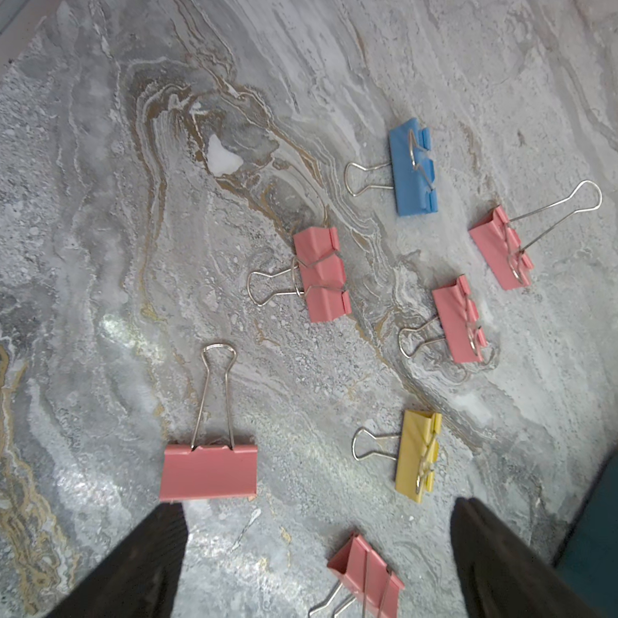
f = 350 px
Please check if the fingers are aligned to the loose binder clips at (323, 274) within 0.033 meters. Yes
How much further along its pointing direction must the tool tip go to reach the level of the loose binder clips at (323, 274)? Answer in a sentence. Ignoring sideways offset, the loose binder clips at (323, 274) are ahead of the fingertips along the gripper's axis by 0.12 meters.
